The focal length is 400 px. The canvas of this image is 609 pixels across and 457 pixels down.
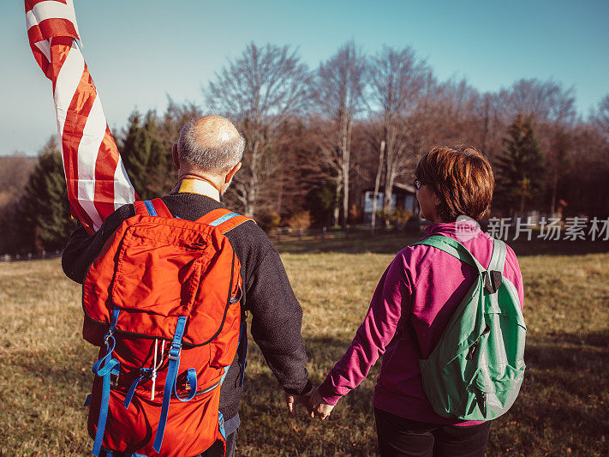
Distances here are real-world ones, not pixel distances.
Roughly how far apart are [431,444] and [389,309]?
73cm

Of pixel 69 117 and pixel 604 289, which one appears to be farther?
pixel 604 289

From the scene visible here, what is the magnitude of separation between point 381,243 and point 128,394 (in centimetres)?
2452

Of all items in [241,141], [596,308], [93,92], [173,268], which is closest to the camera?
[173,268]

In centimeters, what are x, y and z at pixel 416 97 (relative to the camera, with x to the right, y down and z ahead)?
(950, -1111, 3374)

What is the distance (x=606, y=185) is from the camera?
3869 cm

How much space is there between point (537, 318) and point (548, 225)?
81.2 feet

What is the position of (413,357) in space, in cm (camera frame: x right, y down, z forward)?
(53, 63, 195)

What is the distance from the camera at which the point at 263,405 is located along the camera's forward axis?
4181 millimetres

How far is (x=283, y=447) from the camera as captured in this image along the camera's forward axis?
3470 millimetres

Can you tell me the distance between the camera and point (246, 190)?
25.8 m

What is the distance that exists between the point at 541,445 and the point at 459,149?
10.9 feet

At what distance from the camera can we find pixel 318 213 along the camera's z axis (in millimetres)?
41665

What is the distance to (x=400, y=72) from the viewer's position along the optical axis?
3329 cm

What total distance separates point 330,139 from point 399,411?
120 ft

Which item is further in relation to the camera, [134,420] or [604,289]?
[604,289]

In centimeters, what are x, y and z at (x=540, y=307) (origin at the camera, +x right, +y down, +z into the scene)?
(557, 186, 940)

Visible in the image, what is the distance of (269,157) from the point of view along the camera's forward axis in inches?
1108

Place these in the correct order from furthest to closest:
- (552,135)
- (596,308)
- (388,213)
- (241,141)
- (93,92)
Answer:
(552,135) → (388,213) → (596,308) → (93,92) → (241,141)

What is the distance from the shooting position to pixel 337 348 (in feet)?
19.8

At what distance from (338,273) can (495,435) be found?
870cm

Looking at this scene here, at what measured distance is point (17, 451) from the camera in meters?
3.26

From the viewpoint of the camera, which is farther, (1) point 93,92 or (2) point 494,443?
(2) point 494,443
